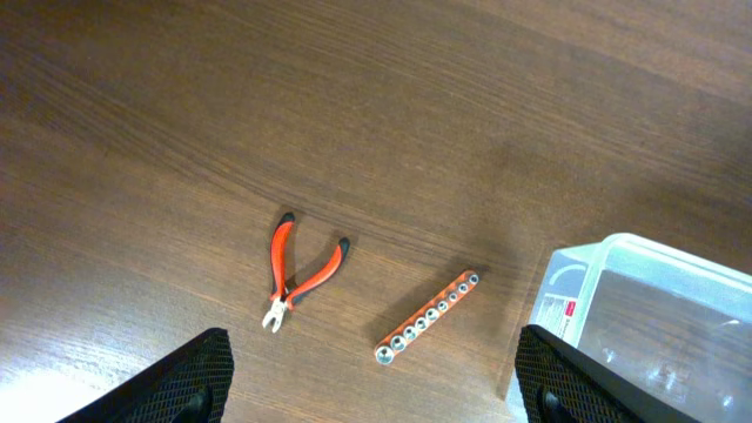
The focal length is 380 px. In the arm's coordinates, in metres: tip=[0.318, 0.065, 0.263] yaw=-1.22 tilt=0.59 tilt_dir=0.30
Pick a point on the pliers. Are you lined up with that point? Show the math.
Pliers: pixel (286, 300)
Where the gripper would land: (366, 284)
Gap right in the picture ≈ -0.074 m
Gap up in the picture ≈ -0.014 m
Picture right, in the arm's axes = (cos(yaw), sin(yaw)) = (cos(-1.22), sin(-1.22)) = (0.344, -0.939)
Picture up, in the arm's axes = (-sin(yaw), cos(yaw)) = (0.939, 0.344)
Move = gap right · picture right + gap up · picture up = -0.074 · (0.344, -0.939) + (-0.014) · (0.939, 0.344) = (-0.039, 0.065) m
New position = tip + move = (0.318, 0.065) + (-0.039, 0.065) = (0.279, 0.130) m
Distance to move = √((-0.039)² + 0.065²) = 0.076 m
Lined up (within 0.02 m)? 0.076 ≥ 0.02, so no
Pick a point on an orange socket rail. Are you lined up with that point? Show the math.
Orange socket rail: pixel (437, 307)
Where the gripper would land: (366, 284)
Gap right in the picture ≈ 0.068 m
Gap up in the picture ≈ -0.021 m
Picture right, in the arm's axes = (cos(yaw), sin(yaw)) = (cos(-1.22), sin(-1.22)) = (0.344, -0.939)
Picture up, in the arm's axes = (-sin(yaw), cos(yaw)) = (0.939, 0.344)
Move = gap right · picture right + gap up · picture up = 0.068 · (0.344, -0.939) + (-0.021) · (0.939, 0.344) = (0.004, -0.071) m
New position = tip + move = (0.318, 0.065) + (0.004, -0.071) = (0.322, -0.006) m
Distance to move = √(0.004² + (-0.071)²) = 0.071 m
Lined up (within 0.02 m)? 0.071 ≥ 0.02, so no
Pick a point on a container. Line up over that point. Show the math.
Container: pixel (640, 303)
Where the gripper would land: (366, 284)
Gap right in the picture ≈ 0.273 m
Gap up in the picture ≈ -0.018 m
Picture right, in the arm's axes = (cos(yaw), sin(yaw)) = (cos(-1.22), sin(-1.22)) = (0.344, -0.939)
Picture up, in the arm's axes = (-sin(yaw), cos(yaw)) = (0.939, 0.344)
Move = gap right · picture right + gap up · picture up = 0.273 · (0.344, -0.939) + (-0.018) · (0.939, 0.344) = (0.077, -0.263) m
New position = tip + move = (0.318, 0.065) + (0.077, -0.263) = (0.395, -0.198) m
Distance to move = √(0.077² + (-0.263)²) = 0.274 m
Lined up already (within 0.02 m)? 0.274 ≥ 0.02, so no
